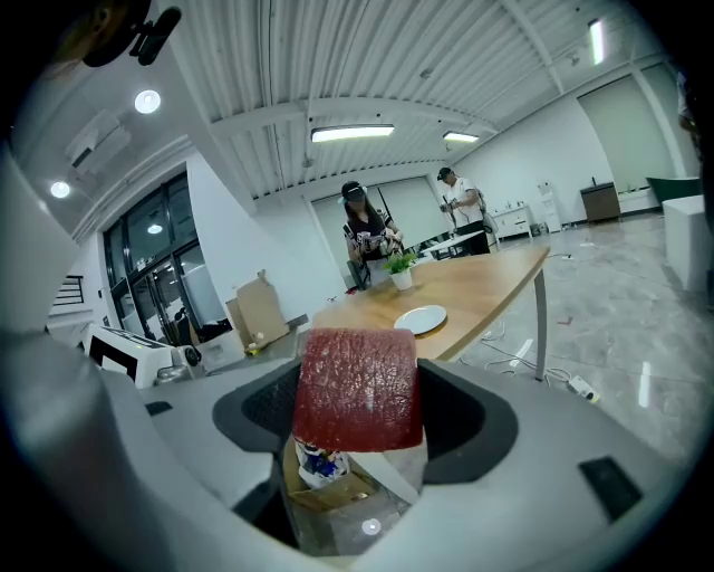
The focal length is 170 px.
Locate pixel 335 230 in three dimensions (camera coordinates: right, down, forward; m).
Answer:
(-0.521, -1.084, 3.540)

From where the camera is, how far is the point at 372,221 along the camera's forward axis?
1.281 meters

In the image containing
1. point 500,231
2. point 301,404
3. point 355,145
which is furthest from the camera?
point 500,231

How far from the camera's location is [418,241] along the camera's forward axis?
13.788ft

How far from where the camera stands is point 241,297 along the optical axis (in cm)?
283.4

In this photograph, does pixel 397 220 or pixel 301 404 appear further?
pixel 397 220

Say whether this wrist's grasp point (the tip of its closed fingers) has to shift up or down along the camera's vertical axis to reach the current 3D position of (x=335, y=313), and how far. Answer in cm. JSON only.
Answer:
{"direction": "down", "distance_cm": 14.0}

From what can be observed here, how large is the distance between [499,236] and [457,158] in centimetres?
253.5

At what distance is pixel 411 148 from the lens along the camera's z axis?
3.171 metres

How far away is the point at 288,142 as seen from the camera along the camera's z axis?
1911mm

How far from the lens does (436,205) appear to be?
435.0 centimetres

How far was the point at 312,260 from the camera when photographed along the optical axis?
3.359 metres

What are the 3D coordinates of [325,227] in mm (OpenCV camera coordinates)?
(-732, -1146, 3479)

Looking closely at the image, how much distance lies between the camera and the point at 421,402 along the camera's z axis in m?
0.075

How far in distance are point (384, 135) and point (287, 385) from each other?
3.681 m

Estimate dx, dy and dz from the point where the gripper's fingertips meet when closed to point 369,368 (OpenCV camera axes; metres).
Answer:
(0.012, -0.009, -0.027)

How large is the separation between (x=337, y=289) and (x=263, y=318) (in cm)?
157.0

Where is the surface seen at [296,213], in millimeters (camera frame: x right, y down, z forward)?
(-1318, -1394, 3256)

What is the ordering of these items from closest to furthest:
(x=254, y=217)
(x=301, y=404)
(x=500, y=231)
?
(x=301, y=404) → (x=254, y=217) → (x=500, y=231)

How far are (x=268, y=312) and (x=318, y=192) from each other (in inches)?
105.99

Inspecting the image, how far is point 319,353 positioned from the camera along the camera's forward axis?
0.082 metres

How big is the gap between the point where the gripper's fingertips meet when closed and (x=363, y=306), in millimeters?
776

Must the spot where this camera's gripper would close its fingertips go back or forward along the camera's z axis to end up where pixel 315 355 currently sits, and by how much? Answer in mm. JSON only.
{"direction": "back", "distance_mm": 25}

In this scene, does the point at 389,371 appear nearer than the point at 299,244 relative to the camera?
Yes

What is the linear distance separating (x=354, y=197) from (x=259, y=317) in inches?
111.97

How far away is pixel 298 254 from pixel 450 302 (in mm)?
3230

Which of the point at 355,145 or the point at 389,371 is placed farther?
the point at 355,145
